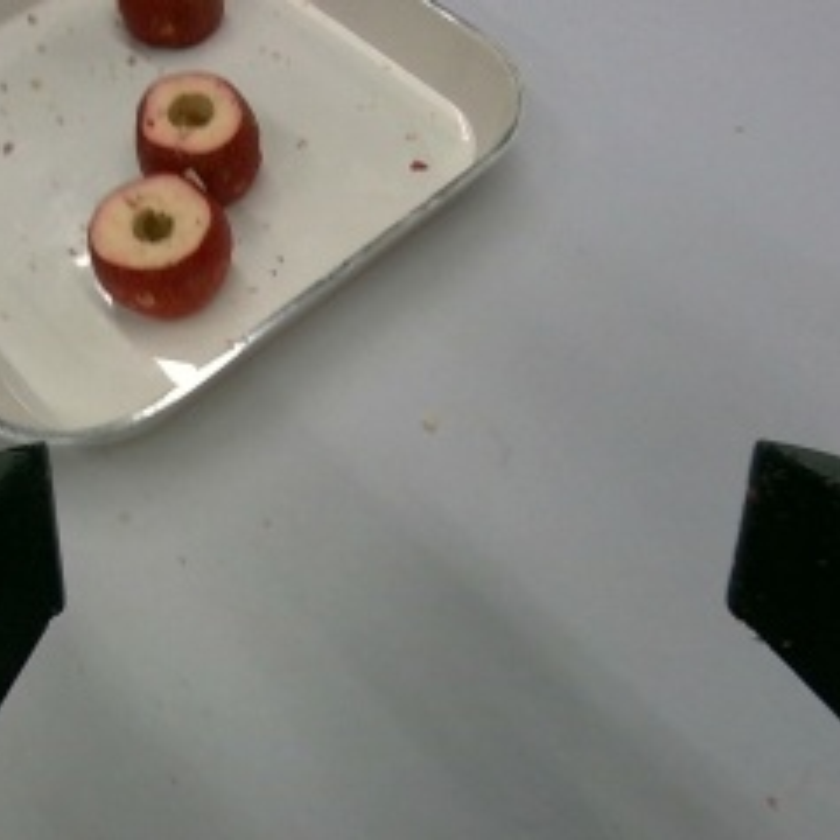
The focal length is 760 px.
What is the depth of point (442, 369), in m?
0.170
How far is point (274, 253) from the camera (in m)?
0.181
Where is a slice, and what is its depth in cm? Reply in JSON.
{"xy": [159, 225], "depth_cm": 16.8}
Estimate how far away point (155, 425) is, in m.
0.162
